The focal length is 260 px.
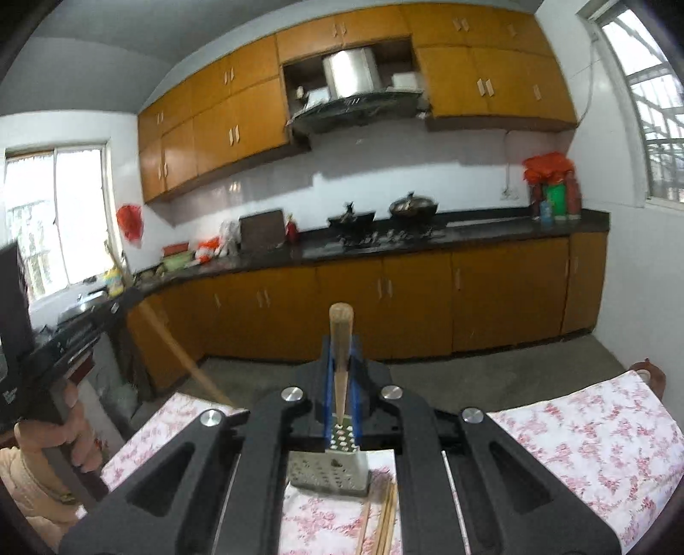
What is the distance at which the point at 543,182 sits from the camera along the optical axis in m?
1.34

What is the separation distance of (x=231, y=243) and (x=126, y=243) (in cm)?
102.8

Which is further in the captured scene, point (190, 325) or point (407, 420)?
point (190, 325)

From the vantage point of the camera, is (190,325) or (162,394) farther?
(190,325)

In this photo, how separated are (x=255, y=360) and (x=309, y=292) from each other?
812mm

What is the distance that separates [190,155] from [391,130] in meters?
1.56

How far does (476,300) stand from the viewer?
4.379 ft

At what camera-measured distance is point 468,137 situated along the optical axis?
1.53 metres

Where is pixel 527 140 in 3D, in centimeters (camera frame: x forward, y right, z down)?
(140.6, 141.9, -105.1)

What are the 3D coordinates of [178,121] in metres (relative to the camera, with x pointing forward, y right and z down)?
(1.583, -1.352, -1.315)

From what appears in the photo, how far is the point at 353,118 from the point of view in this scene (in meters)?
1.52

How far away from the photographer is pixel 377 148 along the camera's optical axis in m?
1.72

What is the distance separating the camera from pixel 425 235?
57.72 inches

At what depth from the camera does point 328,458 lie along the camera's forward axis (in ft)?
0.85

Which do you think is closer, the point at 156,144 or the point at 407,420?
the point at 407,420

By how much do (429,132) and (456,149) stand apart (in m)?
0.23

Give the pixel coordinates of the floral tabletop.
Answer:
[576, 435]

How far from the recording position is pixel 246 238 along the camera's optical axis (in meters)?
2.09
